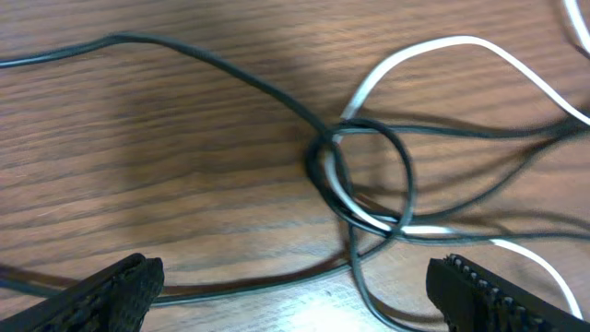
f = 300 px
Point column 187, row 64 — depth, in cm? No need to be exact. About 16 cm.
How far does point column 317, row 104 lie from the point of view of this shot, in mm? 168 mm, roughly.
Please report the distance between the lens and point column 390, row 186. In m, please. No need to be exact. About 0.17 m from the camera.
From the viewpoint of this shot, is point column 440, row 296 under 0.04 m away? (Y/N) N
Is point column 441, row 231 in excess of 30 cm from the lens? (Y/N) N
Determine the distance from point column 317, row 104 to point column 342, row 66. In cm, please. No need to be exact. approx 3 cm
